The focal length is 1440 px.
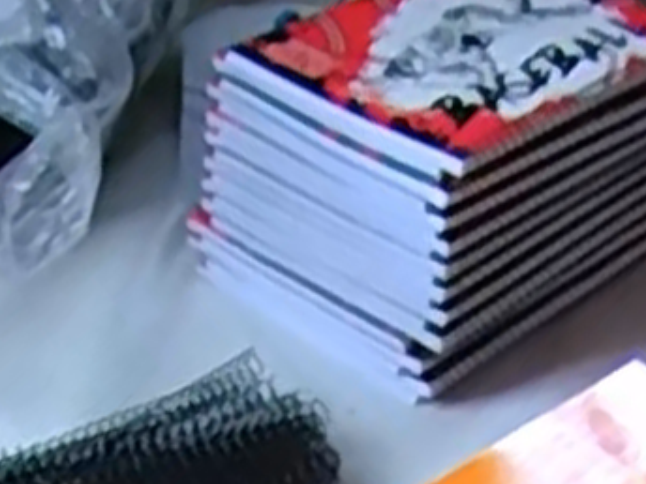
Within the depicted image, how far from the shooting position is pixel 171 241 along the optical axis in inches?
29.48

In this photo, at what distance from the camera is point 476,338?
0.644 m

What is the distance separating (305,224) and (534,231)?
10.5 cm

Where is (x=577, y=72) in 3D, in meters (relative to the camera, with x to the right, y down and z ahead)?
(0.117, -0.078, 0.659)

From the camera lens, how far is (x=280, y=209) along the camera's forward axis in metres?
0.680

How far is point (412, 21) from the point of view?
2.305ft

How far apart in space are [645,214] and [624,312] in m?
0.055

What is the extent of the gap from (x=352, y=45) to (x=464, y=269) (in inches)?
5.12

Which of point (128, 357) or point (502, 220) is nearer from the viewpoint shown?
point (502, 220)

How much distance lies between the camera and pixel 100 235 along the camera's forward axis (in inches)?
29.69

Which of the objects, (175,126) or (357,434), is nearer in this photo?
(357,434)

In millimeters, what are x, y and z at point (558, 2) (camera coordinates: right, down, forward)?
(119, -121, 722)

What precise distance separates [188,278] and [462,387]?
6.24 inches

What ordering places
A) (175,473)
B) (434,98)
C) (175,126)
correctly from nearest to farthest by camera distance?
(175,473) → (434,98) → (175,126)

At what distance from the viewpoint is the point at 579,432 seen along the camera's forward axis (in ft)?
1.878

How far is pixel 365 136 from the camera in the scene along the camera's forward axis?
2.058 feet

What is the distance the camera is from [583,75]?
0.657 meters

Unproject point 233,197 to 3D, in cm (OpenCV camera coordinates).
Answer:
(-4.3, -2.1, 69.7)

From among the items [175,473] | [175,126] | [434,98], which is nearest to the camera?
[175,473]

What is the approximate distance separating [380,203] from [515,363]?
0.330 ft

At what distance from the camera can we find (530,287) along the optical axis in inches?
26.16

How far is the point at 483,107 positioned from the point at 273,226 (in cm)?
12.1
